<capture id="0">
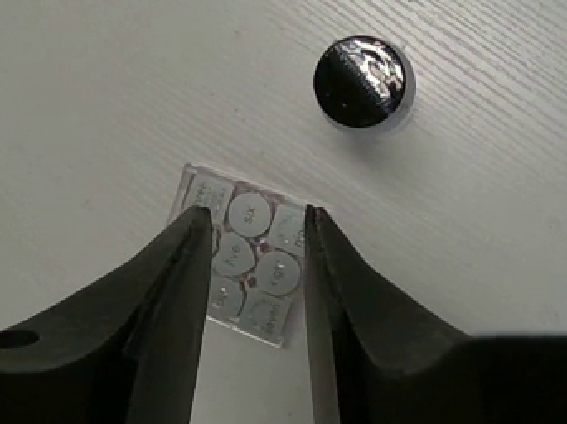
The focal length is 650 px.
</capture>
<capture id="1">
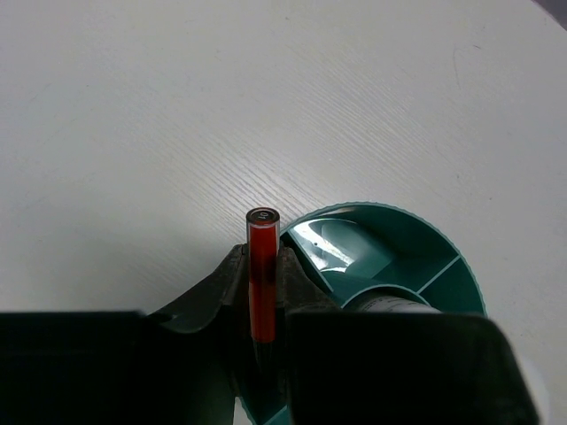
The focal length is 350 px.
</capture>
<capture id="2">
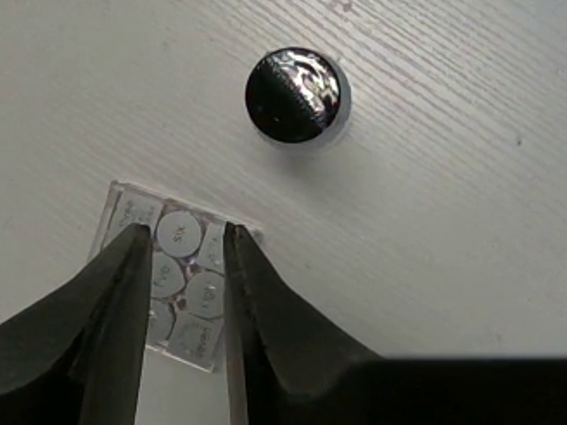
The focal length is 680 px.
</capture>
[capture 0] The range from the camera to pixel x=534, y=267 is 0.282 meters.
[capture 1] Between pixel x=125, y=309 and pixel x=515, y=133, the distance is 0.373 meters.
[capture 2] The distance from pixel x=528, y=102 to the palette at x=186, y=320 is 0.171 meters.
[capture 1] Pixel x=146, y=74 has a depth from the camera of 0.279 meters.
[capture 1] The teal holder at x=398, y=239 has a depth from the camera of 0.244 meters.
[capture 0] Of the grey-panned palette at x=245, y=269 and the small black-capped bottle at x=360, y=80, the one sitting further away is the grey-panned palette.
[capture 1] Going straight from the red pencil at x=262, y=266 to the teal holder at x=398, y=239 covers 0.139 meters.
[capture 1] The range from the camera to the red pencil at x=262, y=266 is 0.139 meters.
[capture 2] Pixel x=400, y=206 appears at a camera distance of 0.292 meters.
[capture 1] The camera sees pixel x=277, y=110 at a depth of 0.292 meters.
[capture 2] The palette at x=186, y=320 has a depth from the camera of 0.301 meters.
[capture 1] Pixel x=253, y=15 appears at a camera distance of 0.298 meters.
